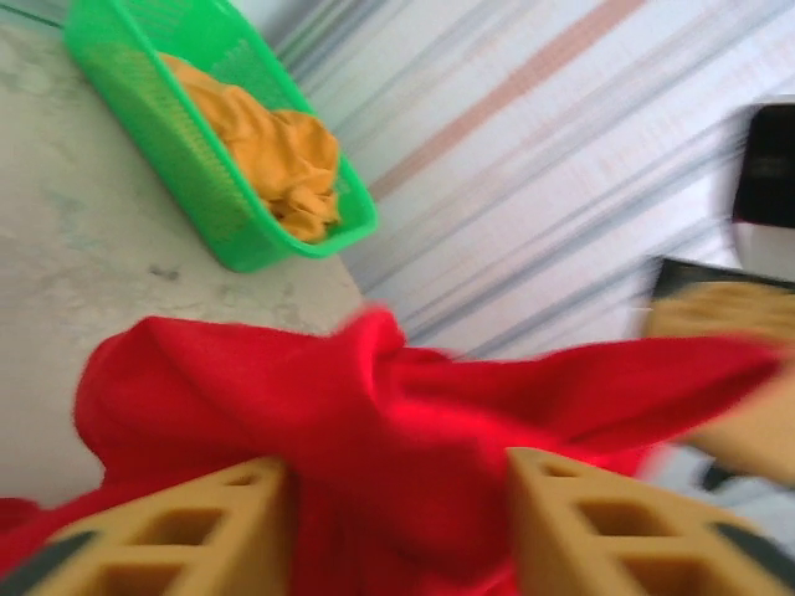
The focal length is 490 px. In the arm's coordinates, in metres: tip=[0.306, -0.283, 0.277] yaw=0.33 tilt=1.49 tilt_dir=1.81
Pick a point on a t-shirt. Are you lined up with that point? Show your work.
T-shirt: at (373, 397)
Going straight down, the gripper lands at: (396, 471)
Gap right in the picture: about -0.014 m
Gap up in the picture: about 0.005 m
Picture right, in the arm's axes = (cos(yaw), sin(yaw)) = (cos(0.33), sin(0.33)) = (0.946, 0.324)
Picture up, in the arm's axes = (-sin(yaw), cos(yaw)) = (-0.324, 0.946)
Move = gap right * picture right + gap up * picture up = -0.014 * (0.946, 0.324) + 0.005 * (-0.324, 0.946) = (-0.015, 0.000) m
Goal = tip + move = (0.306, -0.283) + (-0.015, 0.000) = (0.291, -0.283) m
Length of the move = sqrt((-0.015)^2 + 0.000^2) = 0.015 m
Lined up (within 0.02 m)? 0.015 < 0.02, so yes
